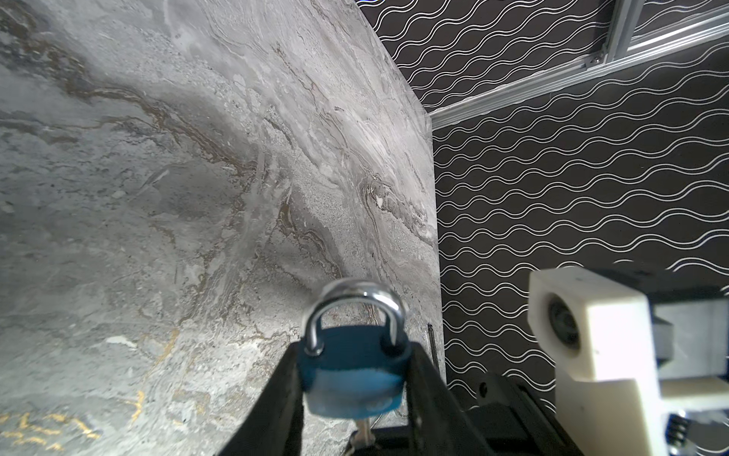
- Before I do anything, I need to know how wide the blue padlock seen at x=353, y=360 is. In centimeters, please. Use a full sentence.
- A gripper closing on the blue padlock seen at x=353, y=360 needs an opening of about 3.5 centimeters.
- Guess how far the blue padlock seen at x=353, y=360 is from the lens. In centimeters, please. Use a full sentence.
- Measured from the camera, the blue padlock seen at x=353, y=360 is 8.0 centimeters away.
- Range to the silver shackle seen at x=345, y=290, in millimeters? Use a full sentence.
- Looking through the camera, the silver shackle seen at x=345, y=290 is about 72 millimeters away.
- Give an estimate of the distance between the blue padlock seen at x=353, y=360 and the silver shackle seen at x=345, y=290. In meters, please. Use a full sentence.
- Measured point to point, the blue padlock seen at x=353, y=360 and the silver shackle seen at x=345, y=290 are 0.024 meters apart.
